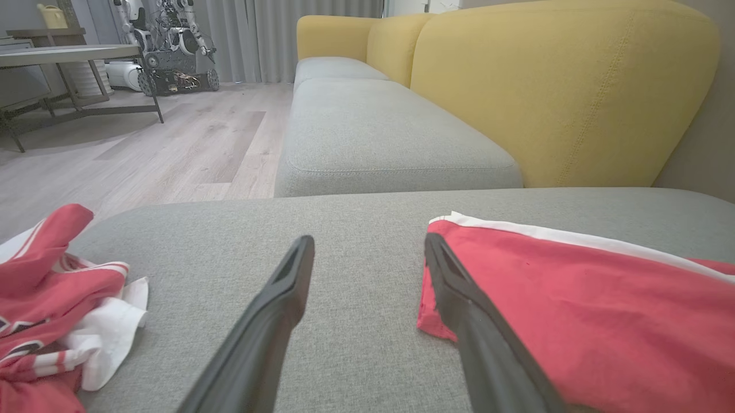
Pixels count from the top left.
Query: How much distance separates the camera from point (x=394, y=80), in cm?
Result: Roughly 169.6 centimeters.
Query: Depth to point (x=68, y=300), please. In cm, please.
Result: It's about 17.8 centimeters away.
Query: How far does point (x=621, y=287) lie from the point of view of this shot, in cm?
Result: 22.2 centimeters or so.
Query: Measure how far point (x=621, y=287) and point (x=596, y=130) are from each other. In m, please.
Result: I get 0.482 meters.
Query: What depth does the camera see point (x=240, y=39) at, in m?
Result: About 3.023 meters from the camera.
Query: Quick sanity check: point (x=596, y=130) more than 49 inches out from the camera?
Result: nope
